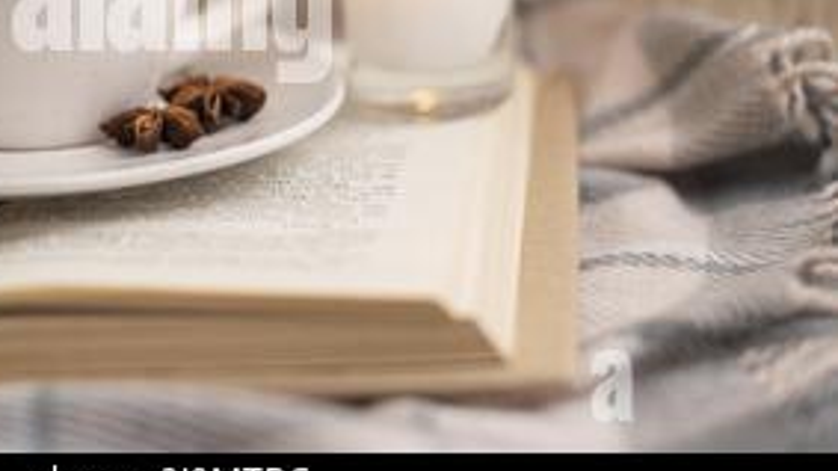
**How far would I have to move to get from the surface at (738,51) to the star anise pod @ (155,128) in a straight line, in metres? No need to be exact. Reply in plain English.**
The real-world distance between the surface at (738,51) and the star anise pod @ (155,128) is approximately 0.16 m.

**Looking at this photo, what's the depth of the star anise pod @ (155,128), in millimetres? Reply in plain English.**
The distance between the lens and the star anise pod @ (155,128) is 605 mm.

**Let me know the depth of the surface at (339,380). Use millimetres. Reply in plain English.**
Along the camera's viewing axis, the surface at (339,380) is 543 mm out.

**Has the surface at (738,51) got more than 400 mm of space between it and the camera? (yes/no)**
yes

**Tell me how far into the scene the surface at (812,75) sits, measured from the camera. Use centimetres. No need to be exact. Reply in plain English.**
The surface at (812,75) is at a depth of 64 cm.

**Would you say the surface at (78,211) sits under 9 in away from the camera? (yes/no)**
no

